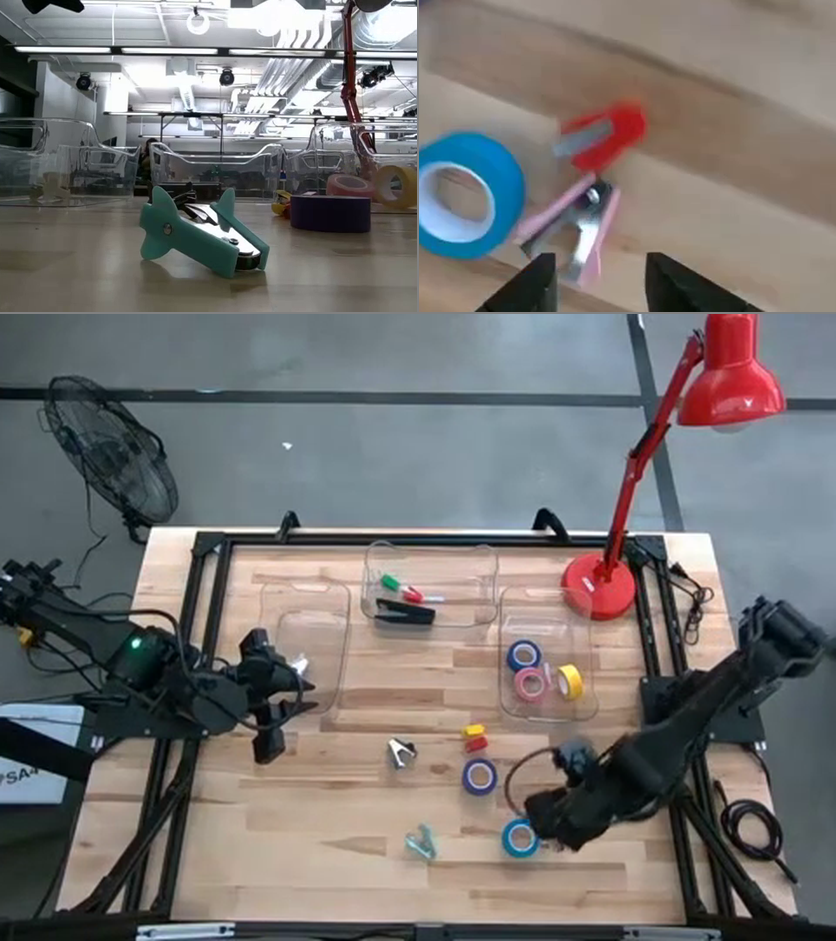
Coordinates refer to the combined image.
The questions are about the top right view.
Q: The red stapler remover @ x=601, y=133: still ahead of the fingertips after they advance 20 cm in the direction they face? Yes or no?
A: No.
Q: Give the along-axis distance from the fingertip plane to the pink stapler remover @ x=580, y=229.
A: 0.096 m more.
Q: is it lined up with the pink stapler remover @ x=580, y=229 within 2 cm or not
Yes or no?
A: No.
